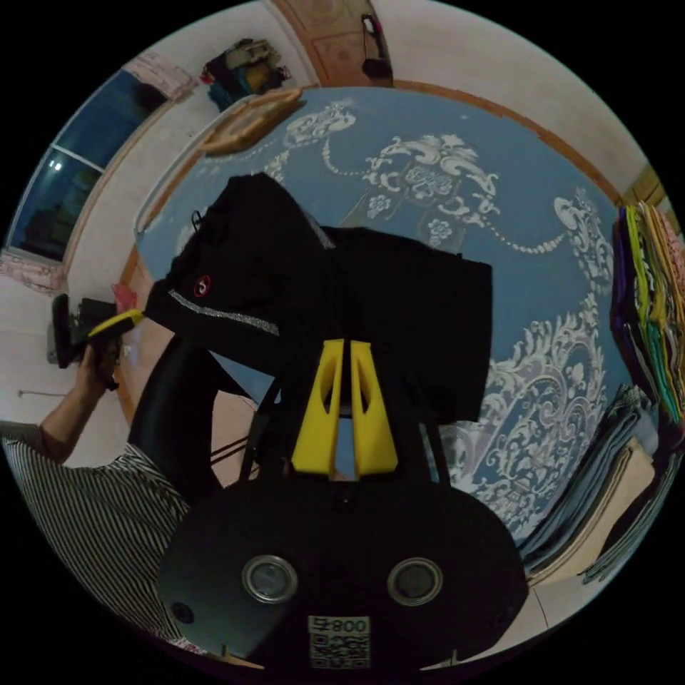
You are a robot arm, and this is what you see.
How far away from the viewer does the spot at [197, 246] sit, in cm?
Estimated at 31.1 cm.
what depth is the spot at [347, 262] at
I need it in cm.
It's 24.6 cm away.
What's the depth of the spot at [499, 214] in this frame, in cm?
Maybe 20.3 cm.
